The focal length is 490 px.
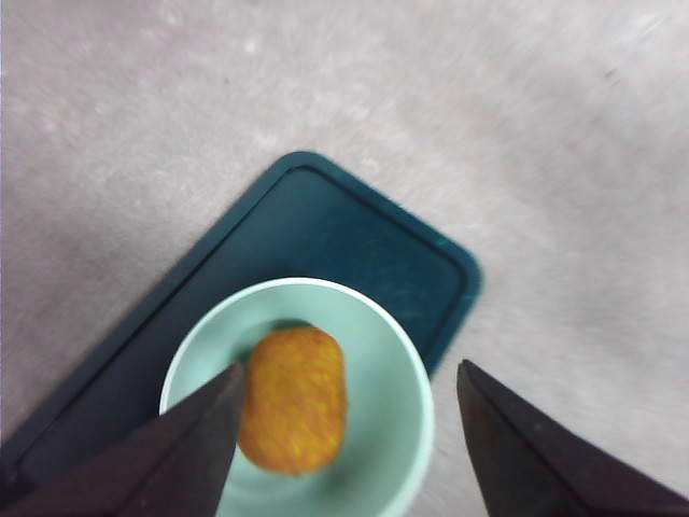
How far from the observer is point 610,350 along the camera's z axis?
320 millimetres

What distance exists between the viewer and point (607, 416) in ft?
0.990

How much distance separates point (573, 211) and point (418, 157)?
0.121m

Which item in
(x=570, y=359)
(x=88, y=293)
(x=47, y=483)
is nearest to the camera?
(x=47, y=483)

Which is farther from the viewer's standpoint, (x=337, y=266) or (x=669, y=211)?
(x=669, y=211)

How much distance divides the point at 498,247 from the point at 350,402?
0.151 meters

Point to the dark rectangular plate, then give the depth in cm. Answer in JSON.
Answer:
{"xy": [324, 226], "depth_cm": 32.4}

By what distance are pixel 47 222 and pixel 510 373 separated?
0.979 ft

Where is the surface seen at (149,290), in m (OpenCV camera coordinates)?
(-0.121, 0.018, 0.291)

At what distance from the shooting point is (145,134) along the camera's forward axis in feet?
1.099

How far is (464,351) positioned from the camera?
1.002 ft

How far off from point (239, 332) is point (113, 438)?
0.084 metres

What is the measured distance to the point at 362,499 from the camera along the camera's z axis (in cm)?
22.9

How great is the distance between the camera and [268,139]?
0.348 metres

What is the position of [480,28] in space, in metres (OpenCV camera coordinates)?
(0.112, -0.202, 0.430)

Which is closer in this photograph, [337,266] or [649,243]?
[337,266]

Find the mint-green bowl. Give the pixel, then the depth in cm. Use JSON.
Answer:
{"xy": [408, 357], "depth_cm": 24.2}

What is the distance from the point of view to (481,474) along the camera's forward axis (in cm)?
10.6

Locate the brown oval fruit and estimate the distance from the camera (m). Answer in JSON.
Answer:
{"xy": [293, 400], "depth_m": 0.231}

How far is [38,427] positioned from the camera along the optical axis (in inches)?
9.72
